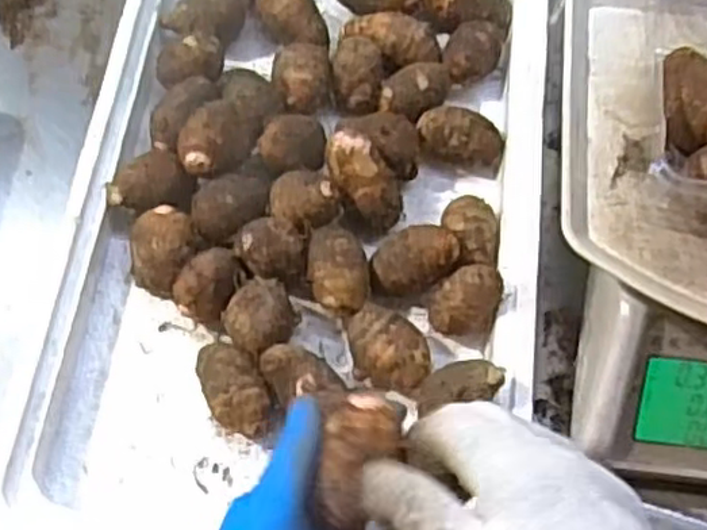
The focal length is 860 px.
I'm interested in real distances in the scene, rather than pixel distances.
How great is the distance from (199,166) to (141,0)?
0.533 feet

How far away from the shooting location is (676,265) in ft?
1.557

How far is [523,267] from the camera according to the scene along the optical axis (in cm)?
55.0

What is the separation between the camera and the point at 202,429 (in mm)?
517

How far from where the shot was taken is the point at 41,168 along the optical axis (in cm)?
61.6

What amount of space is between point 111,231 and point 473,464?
32.2 cm

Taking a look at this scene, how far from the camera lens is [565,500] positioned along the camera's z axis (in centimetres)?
32.6

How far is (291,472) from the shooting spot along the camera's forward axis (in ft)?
1.190

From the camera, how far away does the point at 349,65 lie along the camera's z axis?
1.978 feet

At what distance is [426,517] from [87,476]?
0.253 metres

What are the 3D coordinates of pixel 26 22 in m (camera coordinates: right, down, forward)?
(-0.262, -0.192, 0.669)

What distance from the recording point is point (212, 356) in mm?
511

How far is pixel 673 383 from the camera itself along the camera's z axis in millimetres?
510

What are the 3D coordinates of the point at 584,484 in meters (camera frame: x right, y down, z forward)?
(0.089, 0.086, 0.337)

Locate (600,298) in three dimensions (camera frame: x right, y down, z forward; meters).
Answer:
(0.145, 0.020, 0.518)

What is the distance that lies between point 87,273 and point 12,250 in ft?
0.269
